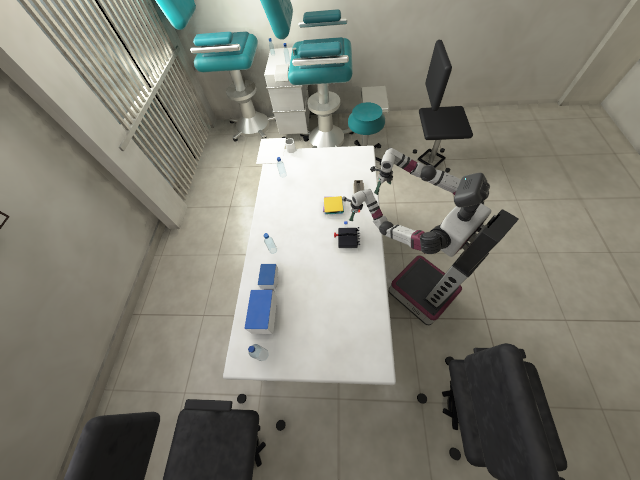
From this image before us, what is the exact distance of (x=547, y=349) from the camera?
207.3 cm

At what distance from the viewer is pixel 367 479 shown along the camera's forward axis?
1.784 m

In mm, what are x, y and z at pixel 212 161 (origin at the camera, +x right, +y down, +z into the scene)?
(-1344, -981, 3402)

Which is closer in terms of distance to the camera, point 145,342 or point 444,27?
point 145,342

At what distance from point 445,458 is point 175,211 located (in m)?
3.105

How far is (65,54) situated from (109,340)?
82.30 inches

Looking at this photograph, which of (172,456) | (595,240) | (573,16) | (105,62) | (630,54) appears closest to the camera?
(172,456)

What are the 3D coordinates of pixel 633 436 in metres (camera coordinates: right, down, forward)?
(2.054, 1.288, 1.783)

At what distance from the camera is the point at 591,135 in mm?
3110

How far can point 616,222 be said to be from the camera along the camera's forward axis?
254.9 cm

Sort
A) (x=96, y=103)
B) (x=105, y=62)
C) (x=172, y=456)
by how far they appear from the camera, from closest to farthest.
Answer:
(x=172, y=456) < (x=96, y=103) < (x=105, y=62)

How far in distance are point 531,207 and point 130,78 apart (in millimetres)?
3829

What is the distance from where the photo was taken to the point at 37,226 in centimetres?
174.1

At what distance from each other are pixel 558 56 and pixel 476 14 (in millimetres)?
1130

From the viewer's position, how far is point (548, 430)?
1388 millimetres

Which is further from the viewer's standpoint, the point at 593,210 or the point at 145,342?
the point at 593,210

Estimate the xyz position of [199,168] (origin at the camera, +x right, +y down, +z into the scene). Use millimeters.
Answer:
(-1487, -882, 3358)

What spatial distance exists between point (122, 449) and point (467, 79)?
4.308m

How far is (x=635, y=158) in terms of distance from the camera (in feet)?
9.512

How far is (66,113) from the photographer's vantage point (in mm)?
1733

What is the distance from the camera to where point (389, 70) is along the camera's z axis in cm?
316.2

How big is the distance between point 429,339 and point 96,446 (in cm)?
206.4

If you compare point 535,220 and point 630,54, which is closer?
point 535,220
